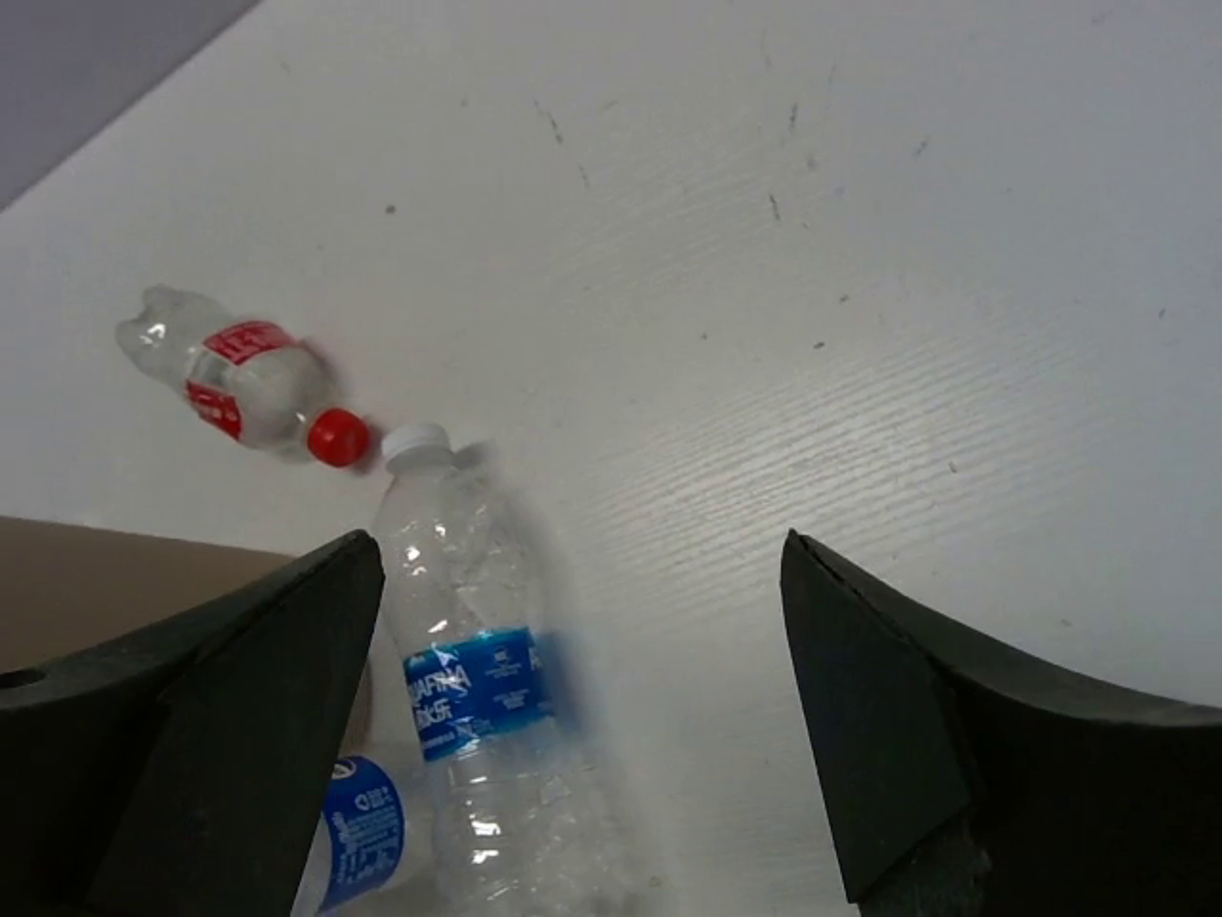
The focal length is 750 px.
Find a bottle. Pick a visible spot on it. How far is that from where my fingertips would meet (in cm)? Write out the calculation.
Where the fingertips would meet: at (579, 553), depth ≈ 14.9 cm
Bottle: at (239, 371), depth ≈ 38.9 cm
Ahead = object depth − fingertip depth = 38.9 − 14.9 = 24.0 cm
Right of the fingertips ≈ -18.8 cm
Down from the fingertips ≈ -6.8 cm
Total distance = √(ahead² + right² + down²) = √(24.0² + (-18.8)² + (-6.8)²) = 31.2 cm
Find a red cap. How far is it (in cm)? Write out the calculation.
Position in the image: (337, 440)
Edges: (313, 423), (364, 453)
Span in the image = √((364 − 313)² + (453 − 423)²) = 59 px
Actual span ≈ 3.0 cm
Depth = focal length × actual span ÷ span in the image = 750 × 3.0 ÷ 59 = 38.1 cm
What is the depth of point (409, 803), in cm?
33.3
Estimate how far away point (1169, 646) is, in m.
0.249
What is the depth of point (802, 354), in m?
0.319
